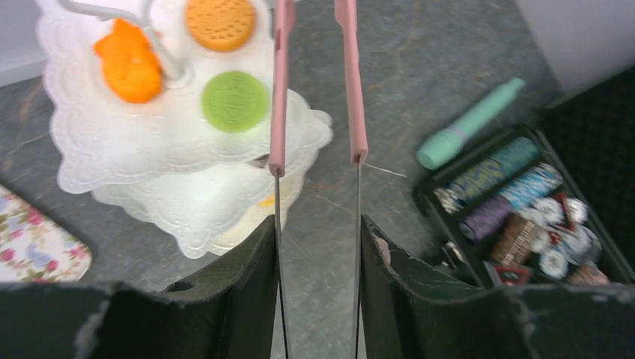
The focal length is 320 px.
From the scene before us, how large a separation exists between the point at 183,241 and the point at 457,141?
394 millimetres

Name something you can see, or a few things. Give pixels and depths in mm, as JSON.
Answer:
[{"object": "white three-tier stand", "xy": [135, 161], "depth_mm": 203}, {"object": "toy cakes", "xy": [235, 101], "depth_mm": 222}]

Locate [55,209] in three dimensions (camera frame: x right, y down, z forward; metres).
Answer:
(-0.356, 0.038, 0.428)

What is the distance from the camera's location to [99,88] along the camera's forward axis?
0.208m

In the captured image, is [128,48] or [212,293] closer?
[212,293]

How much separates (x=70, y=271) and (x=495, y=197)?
0.582 metres

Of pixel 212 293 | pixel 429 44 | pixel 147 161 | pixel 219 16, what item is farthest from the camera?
pixel 429 44

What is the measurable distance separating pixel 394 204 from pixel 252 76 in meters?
0.332

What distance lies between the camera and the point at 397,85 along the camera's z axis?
0.528m

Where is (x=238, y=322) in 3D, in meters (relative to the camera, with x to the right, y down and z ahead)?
(-0.018, 0.030, 0.068)

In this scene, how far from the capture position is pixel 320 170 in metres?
0.488

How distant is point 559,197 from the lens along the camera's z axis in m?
0.473

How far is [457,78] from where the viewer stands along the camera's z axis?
0.546 metres

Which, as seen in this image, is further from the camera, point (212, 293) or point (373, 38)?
point (373, 38)

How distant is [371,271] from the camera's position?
0.099m

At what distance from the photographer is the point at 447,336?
0.048m

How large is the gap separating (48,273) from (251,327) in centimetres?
47.9

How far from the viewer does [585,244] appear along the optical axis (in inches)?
18.48
